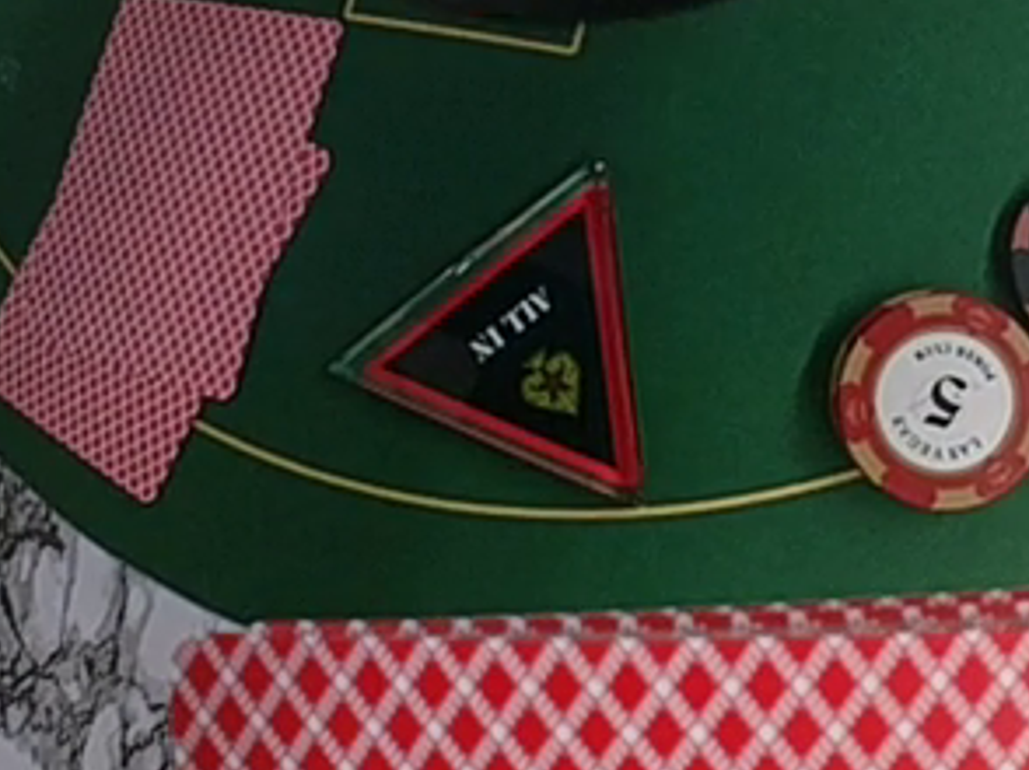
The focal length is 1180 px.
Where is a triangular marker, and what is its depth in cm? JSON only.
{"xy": [509, 351], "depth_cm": 23.4}
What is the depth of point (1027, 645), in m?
0.061
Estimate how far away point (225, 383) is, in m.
0.246
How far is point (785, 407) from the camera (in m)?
0.231
